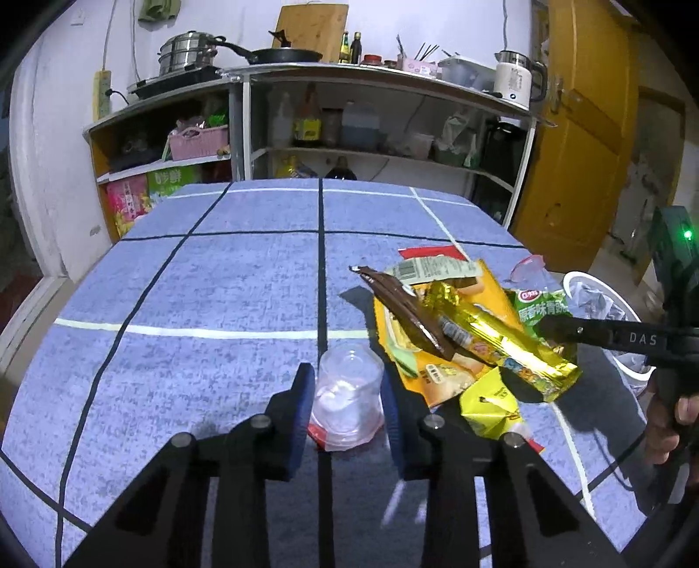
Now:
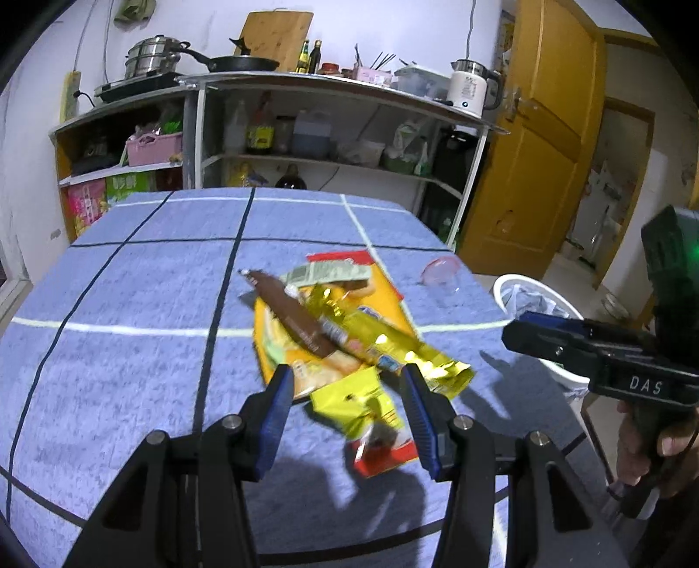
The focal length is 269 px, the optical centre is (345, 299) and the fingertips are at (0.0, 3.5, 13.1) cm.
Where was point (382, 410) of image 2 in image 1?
[511, 411]
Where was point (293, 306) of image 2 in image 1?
[415, 306]
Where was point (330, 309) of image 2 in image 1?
[453, 309]
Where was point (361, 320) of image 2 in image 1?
[484, 320]
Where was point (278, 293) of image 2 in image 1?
[396, 291]
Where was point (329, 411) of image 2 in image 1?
[475, 414]
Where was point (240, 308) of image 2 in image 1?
[347, 307]
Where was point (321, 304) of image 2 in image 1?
[441, 303]
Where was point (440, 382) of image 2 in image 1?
[554, 383]
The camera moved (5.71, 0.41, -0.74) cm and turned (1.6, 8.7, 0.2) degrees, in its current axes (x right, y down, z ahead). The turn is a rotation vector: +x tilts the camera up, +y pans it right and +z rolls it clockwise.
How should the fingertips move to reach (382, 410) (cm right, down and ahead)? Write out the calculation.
Match in image 1: (511, 411)
Lens distortion: too large to triangulate
Depth by eye ≈ 14.7 cm
Right of the camera ≈ 2.2 cm
Down from the camera ≈ 6.5 cm
From the fingertips = (right, down, depth) − fingertips = (2.2, 6.5, 14.7) − (0.0, 3.5, 13.1) = (2.2, 3.0, 1.6) cm
Would the fingertips close on that exact spot? no
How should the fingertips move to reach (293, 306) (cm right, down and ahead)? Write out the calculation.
Match in image 1: (415, 306)
Lens distortion: small
With the camera's turn undone = (415, 306) rotated by (-1.6, -8.7, -0.2) degrees = (373, 313)
Parallax in x = 373 − 293 = 80 px
Pixels from centre = 373 − 345 = 28 px
Depth = (focal length × move right − pixels from centre × move ahead) ÷ parallax = (269 × 5.71 − 28 × (-0.74)) ÷ 80 = (1535.99 − (-20.72)) ÷ 80 = 1556.71 ÷ 80 = 19.5 cm
Right of the camera = (x − centre x) × depth ÷ focal length = (293 − 345) × 19.5 ÷ 269 = -3.8 cm
Down from the camera = (y − centre y) × depth ÷ focal length = (306 − 299) × 19.5 ÷ 269 = 0.5 cm
From the fingertips = (right, down, depth) − fingertips = (-3.8, 0.5, 19.5) − (0.0, 3.5, 13.1) = (-3.8, -3.0, 6.4) cm
Would the fingertips close on that exact spot? no
